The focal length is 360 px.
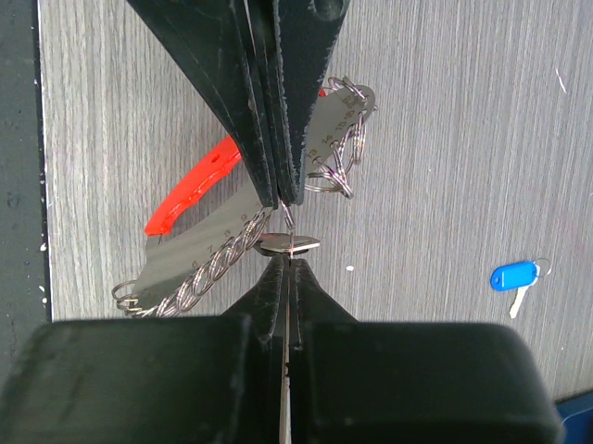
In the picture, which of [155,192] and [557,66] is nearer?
[155,192]

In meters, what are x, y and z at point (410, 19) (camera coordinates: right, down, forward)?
(0.077, -0.139, 0.248)

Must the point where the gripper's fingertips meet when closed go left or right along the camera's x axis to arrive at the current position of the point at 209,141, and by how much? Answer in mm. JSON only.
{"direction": "left", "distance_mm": 50}

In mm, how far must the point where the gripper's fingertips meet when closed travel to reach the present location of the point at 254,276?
99

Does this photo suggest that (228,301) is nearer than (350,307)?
Yes

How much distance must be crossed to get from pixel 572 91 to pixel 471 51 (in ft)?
0.37

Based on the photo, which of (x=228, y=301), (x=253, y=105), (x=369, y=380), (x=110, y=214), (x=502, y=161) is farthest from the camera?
(x=502, y=161)

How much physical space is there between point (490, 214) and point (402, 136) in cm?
10.8

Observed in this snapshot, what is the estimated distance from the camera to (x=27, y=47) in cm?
18.3

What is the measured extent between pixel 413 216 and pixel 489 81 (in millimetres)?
121

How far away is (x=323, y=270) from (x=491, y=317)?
171 millimetres

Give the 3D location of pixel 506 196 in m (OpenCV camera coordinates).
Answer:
(0.174, -0.021, 0.301)

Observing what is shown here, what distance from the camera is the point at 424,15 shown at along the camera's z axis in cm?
25.1

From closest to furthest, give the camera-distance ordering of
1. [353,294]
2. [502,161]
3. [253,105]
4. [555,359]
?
[253,105] < [353,294] < [502,161] < [555,359]

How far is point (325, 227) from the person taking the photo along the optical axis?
253 millimetres

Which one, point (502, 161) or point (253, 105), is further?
point (502, 161)

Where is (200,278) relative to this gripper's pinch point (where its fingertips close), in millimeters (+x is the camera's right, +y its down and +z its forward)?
(-39, 7, 7)

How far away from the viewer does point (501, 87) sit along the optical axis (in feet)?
0.92

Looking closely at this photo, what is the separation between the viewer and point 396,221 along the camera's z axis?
27.1 cm

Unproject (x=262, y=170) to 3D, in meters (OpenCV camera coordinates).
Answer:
(-0.011, -0.016, 0.114)

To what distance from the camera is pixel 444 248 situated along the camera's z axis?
0.948 feet

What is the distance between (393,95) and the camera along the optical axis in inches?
9.98

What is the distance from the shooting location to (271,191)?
0.12 metres

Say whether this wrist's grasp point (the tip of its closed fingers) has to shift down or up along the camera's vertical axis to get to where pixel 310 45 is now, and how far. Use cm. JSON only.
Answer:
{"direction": "up", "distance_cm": 5.7}

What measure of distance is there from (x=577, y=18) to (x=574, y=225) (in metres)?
0.18

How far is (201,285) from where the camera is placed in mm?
158

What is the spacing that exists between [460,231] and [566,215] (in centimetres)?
12.0
